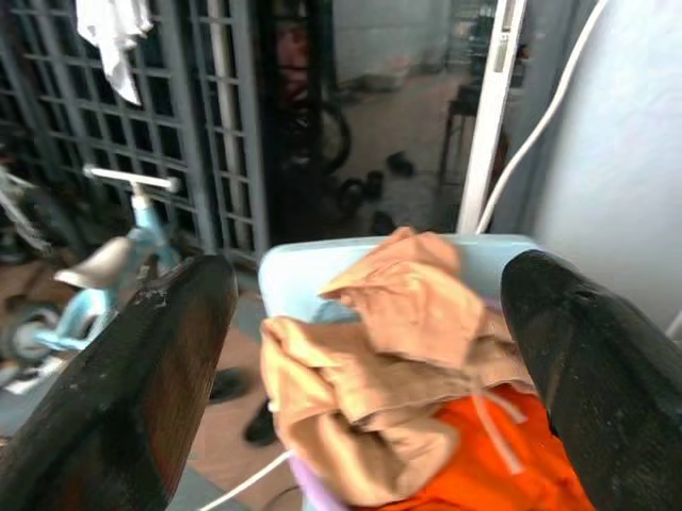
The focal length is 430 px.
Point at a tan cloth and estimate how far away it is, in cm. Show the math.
Pixel: (356, 389)
Edges: (286, 443), (484, 309)
Span in the image = √((484 - 286)² + (443 - 309)²) = 239 px
Physical span ≈ 23.7 cm
Depth = focal length · physical span / span in the image = 430 · 23.7 / 239 = 42.6 cm
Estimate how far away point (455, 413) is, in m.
0.428
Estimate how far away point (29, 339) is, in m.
1.129
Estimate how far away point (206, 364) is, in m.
0.083
